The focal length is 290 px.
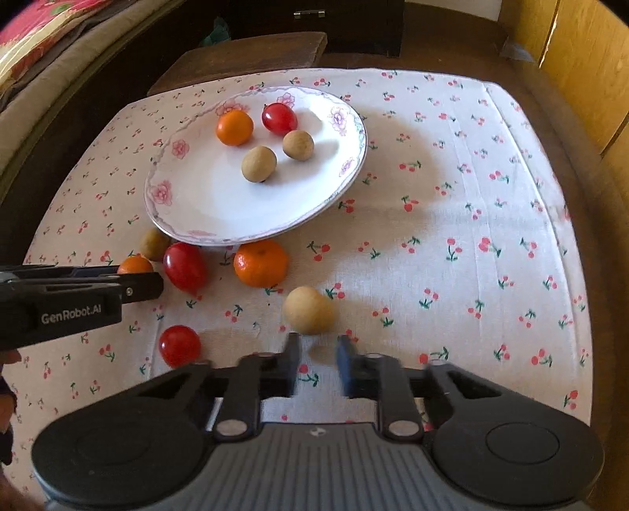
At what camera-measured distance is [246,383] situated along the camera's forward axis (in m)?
0.08

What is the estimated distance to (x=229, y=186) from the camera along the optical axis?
0.743 ft

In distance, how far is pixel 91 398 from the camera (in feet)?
0.55

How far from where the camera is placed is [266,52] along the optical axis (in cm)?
34.3

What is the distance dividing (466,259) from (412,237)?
0.04 metres

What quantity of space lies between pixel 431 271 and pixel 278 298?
0.335ft

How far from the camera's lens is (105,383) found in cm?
17.3

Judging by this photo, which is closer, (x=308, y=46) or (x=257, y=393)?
(x=257, y=393)

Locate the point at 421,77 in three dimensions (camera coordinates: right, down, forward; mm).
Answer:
(123, -230, 271)

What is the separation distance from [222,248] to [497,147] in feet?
0.86

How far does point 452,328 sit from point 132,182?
32.1 cm

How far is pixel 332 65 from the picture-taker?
0.71m

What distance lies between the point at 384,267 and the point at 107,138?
1.341 feet

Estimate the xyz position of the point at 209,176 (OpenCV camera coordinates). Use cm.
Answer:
(-9.4, -8.5, 23.4)

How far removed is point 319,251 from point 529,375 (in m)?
0.17

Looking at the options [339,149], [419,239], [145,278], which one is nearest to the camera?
[145,278]

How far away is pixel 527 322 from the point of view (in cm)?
15.8

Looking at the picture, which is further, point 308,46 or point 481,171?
point 308,46

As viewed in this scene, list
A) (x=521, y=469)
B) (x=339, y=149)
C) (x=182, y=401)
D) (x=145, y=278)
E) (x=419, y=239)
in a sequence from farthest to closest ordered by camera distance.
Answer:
(x=339, y=149)
(x=419, y=239)
(x=145, y=278)
(x=182, y=401)
(x=521, y=469)

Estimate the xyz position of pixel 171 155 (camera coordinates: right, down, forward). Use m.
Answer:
(-0.132, -0.107, 0.227)

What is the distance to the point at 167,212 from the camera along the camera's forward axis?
19.8cm

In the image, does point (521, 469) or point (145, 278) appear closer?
point (521, 469)

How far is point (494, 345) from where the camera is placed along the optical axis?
0.16 metres
